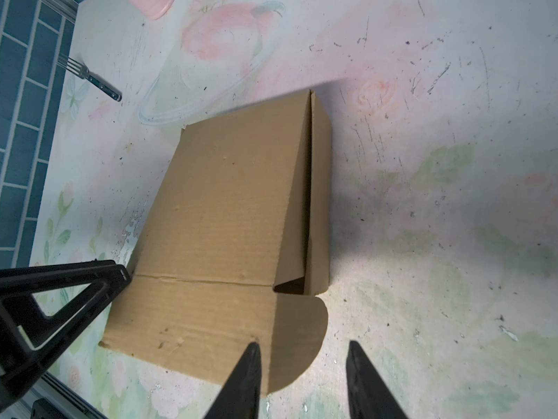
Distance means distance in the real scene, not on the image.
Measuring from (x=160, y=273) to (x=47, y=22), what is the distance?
2.497 ft

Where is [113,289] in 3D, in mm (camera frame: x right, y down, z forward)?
(-122, 57, 186)

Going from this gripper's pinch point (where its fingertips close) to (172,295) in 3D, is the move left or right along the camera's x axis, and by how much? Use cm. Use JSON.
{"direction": "left", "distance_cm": 8.2}

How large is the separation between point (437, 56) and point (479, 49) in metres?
0.030

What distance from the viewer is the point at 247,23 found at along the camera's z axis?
1.065 ft

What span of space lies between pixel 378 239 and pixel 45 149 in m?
0.767

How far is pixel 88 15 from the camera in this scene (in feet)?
1.884

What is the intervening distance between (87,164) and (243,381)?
0.549 m

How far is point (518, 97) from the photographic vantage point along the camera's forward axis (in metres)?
0.168

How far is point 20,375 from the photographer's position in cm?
14.2

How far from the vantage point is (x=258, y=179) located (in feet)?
0.598

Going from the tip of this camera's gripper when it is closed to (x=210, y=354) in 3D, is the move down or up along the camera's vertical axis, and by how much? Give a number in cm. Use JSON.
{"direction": "down", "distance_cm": 2.4}

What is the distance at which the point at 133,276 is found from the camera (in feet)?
0.659

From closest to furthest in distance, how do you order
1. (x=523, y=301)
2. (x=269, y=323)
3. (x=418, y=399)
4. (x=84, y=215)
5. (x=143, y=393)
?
(x=269, y=323)
(x=523, y=301)
(x=418, y=399)
(x=143, y=393)
(x=84, y=215)

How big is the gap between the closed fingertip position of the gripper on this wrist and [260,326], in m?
0.040

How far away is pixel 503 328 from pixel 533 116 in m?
0.148

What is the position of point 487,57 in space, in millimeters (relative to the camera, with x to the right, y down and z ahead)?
(170, -116, 183)

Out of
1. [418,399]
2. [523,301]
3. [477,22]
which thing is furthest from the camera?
[477,22]

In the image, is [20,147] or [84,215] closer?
[84,215]

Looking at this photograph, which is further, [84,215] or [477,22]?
[84,215]

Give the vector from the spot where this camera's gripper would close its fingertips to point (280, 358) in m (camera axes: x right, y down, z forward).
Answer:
(-0.006, 0.021, 0.033)

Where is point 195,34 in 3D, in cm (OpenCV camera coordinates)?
(-12.3, -24.4, 37.7)

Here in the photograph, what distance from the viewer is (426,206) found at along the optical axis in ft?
0.614

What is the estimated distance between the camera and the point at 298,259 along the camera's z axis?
6.34 inches

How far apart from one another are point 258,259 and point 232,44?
304 millimetres

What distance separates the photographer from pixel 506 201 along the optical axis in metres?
0.162

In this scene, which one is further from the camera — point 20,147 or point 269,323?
point 20,147
